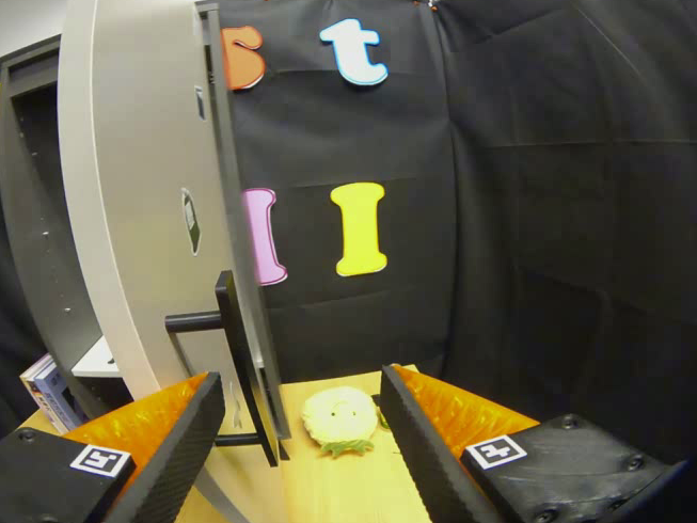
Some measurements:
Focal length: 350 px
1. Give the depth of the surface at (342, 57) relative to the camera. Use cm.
87.9 centimetres or so.
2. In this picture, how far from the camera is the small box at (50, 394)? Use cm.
49.8 centimetres, roughly.
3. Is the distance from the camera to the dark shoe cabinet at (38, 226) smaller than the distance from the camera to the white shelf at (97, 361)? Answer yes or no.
Yes
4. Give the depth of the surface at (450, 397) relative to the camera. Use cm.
That's 11.4 centimetres.
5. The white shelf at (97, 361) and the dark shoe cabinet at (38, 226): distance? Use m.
0.289 metres
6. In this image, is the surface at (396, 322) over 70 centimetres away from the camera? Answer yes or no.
Yes
